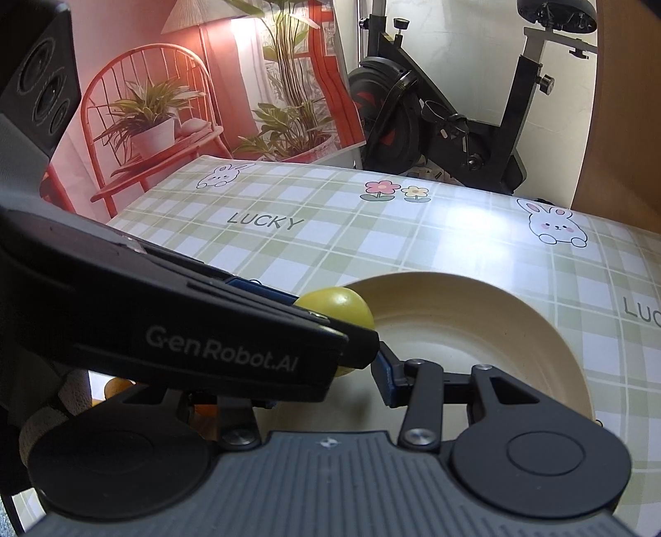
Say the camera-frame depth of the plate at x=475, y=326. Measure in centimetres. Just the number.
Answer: 17.4
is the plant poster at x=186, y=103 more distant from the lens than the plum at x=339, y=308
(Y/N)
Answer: Y.
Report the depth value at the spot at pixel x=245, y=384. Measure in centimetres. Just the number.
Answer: 7.2
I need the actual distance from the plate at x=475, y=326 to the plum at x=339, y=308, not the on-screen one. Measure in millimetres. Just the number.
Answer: 98
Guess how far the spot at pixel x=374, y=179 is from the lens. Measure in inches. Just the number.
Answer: 14.1
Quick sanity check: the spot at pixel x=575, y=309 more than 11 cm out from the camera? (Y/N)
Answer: Y.
